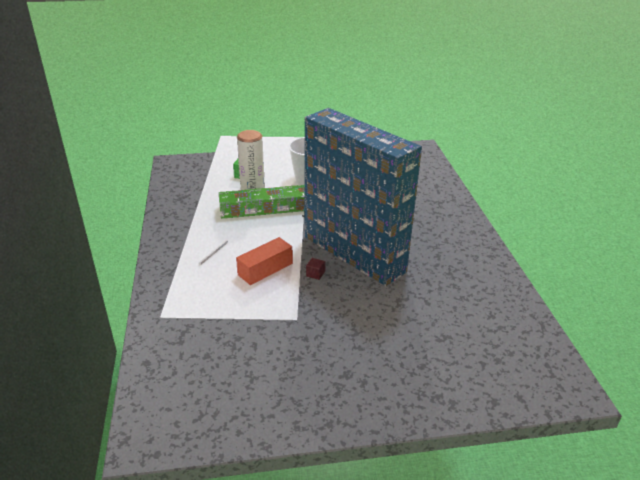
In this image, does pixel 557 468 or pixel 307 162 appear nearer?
pixel 307 162

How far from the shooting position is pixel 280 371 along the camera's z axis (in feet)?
2.955

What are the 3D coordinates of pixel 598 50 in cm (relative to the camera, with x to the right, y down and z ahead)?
(191.7, -130.4, 416.8)

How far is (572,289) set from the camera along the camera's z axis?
6.799ft

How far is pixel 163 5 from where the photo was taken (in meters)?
4.993

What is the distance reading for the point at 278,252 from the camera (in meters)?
1.075

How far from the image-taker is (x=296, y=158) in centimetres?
129.8

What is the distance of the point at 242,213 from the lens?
1.234 metres

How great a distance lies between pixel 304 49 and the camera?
411.6 centimetres

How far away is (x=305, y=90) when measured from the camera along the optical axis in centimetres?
351.5

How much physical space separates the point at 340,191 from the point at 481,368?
1.221ft

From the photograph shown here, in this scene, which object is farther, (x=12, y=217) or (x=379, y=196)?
(x=12, y=217)

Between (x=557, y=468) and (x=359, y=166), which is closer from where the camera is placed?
(x=359, y=166)

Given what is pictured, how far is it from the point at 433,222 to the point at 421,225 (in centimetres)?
2.8

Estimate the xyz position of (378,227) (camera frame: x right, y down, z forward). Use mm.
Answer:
(98, -21, 1014)

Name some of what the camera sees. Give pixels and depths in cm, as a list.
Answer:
- cube (315, 268): 106.3 cm
- block (264, 260): 105.7 cm

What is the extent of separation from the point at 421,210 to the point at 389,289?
0.273 metres

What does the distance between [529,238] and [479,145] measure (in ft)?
2.585
